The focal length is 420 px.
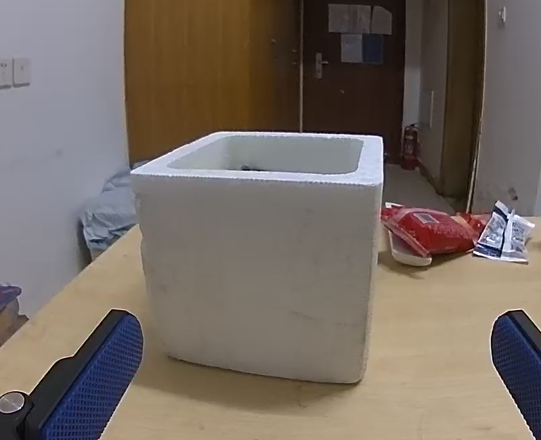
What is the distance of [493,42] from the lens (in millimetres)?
1929

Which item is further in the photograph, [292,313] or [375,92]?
[375,92]

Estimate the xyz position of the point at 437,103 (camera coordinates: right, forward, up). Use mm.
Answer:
(1389, 3191, 972)

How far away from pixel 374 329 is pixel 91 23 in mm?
1566

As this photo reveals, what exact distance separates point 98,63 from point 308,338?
5.184 ft

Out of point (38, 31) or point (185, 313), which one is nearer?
point (185, 313)

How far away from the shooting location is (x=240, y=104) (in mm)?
1710

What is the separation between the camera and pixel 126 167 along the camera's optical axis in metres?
1.838

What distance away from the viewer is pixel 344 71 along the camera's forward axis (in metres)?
3.936

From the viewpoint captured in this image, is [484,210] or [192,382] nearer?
[192,382]

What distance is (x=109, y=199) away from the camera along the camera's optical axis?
1535 mm

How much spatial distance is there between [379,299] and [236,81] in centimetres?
144.7

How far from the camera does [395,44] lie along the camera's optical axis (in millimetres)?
3762

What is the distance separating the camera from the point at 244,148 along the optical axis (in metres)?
0.417

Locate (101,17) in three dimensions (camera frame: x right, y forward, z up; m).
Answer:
(-0.710, 1.453, 0.802)

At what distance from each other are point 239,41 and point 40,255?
44.54 inches

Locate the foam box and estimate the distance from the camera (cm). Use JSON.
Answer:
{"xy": [259, 256], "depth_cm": 27.5}

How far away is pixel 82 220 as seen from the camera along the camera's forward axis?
144.8 cm
